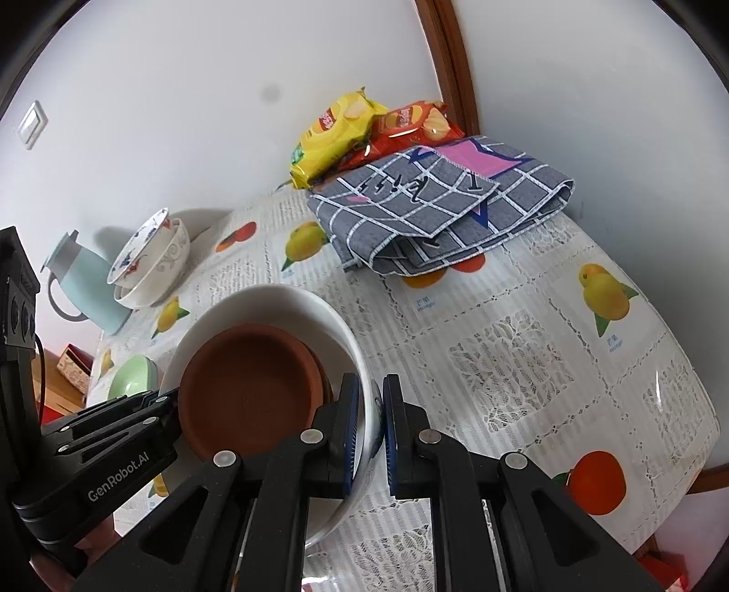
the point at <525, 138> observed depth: 37.2 centimetres.
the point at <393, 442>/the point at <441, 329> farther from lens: The point at <441, 329>.
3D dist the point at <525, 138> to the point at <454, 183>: 25.9 centimetres.
